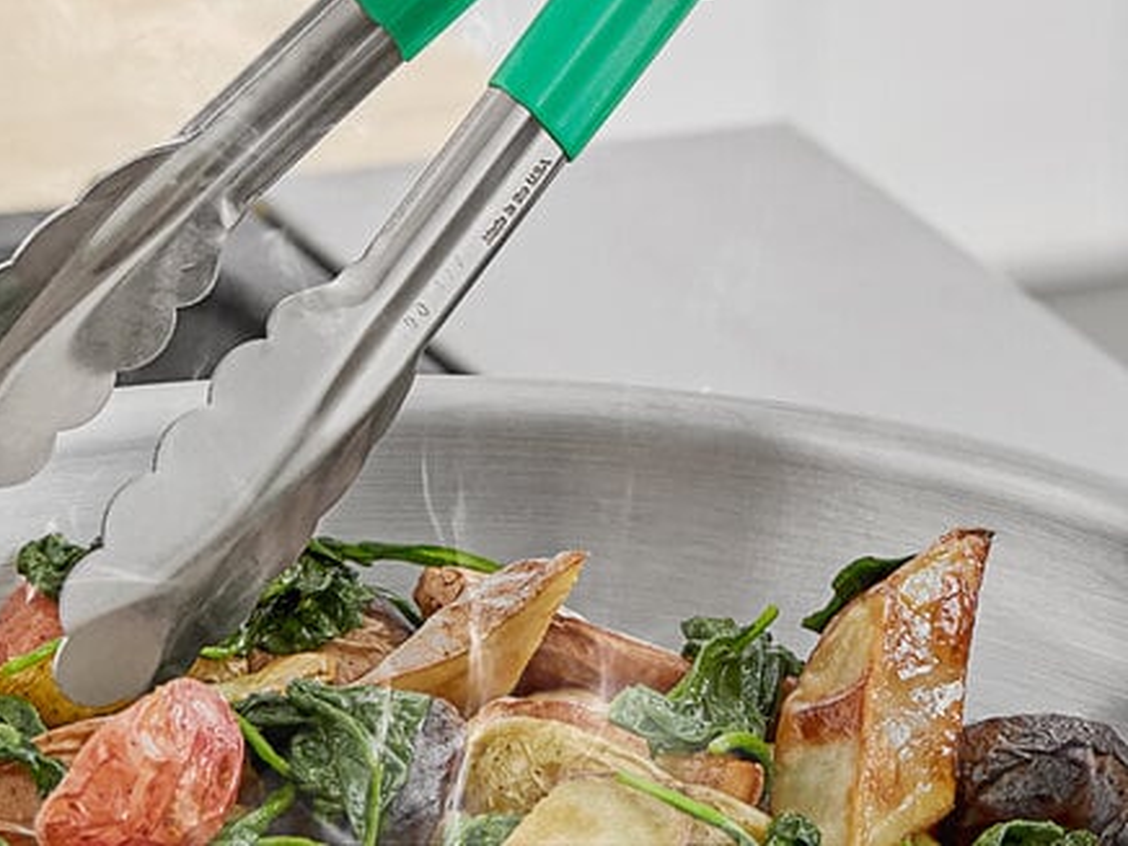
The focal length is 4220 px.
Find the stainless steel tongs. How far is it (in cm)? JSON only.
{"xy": [342, 322], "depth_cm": 72.2}
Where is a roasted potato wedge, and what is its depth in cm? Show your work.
Position in the image: (565, 756)
Edge pixels: (466, 748), (764, 816)
Apparent size = sqrt((764 - 466)**2 + (816 - 748)**2) = 306 px
Actual size ~ 5.2 cm
Distance = focal length * actual size / apparent size = 4220 * 5.2 / 306 = 71.7 cm
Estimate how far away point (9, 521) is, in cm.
81.1
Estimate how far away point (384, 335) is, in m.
0.722
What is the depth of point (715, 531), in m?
0.828
